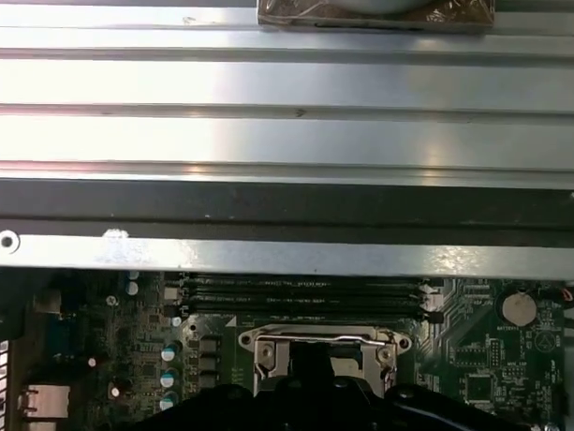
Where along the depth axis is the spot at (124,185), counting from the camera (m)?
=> approximately 0.076m
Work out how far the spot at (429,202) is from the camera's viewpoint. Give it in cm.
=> approximately 7.5cm
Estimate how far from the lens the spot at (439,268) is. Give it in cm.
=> approximately 7.6cm
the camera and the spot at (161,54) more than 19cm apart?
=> yes
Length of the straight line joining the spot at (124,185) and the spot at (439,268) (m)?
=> approximately 0.067m
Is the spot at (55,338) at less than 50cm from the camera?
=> yes
